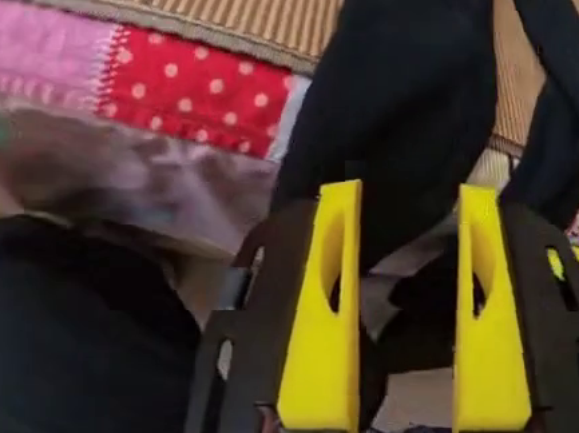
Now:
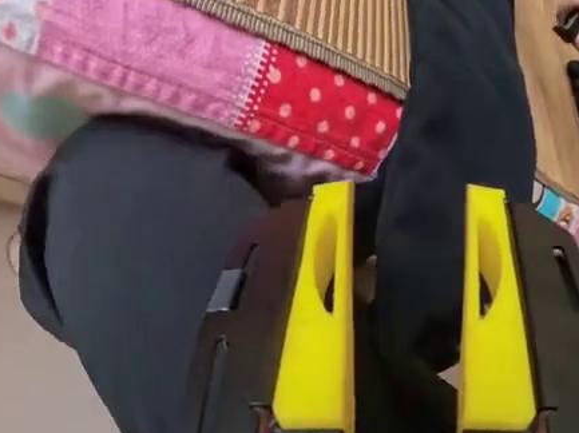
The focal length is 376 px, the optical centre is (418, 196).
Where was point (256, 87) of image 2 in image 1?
[106, 70]
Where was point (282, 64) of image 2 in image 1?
[134, 44]
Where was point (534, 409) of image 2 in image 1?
on the gripper
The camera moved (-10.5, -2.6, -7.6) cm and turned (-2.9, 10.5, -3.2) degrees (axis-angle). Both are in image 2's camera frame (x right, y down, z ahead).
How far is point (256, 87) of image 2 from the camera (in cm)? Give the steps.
In image 1: (106, 70)
Lens distortion: too large to triangulate
Depth: about 20.2 cm
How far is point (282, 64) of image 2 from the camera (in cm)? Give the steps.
In image 1: (134, 44)
Lens distortion: too large to triangulate
Depth: about 21.0 cm
